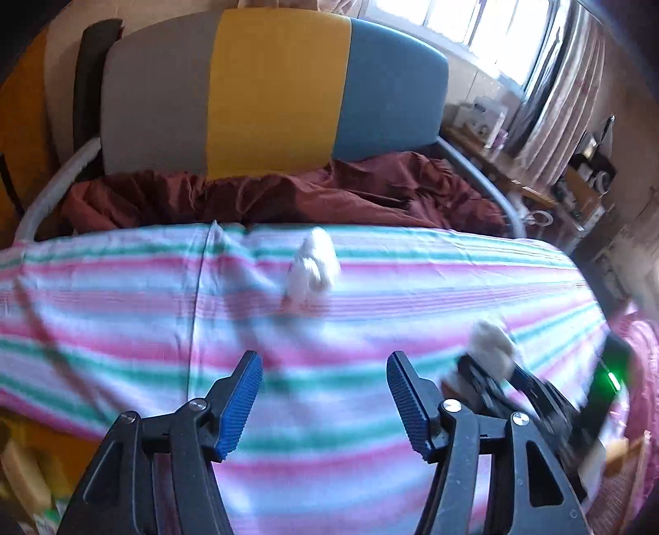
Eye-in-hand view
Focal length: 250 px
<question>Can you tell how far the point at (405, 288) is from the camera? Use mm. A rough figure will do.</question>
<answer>265</answer>
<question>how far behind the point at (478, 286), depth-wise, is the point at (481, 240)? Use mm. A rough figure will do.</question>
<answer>73</answer>
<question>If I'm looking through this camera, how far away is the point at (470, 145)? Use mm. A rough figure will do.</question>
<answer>787</answer>
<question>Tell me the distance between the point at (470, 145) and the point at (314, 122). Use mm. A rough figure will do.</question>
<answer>651</answer>
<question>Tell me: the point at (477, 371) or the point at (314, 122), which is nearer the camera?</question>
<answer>point at (477, 371)</answer>
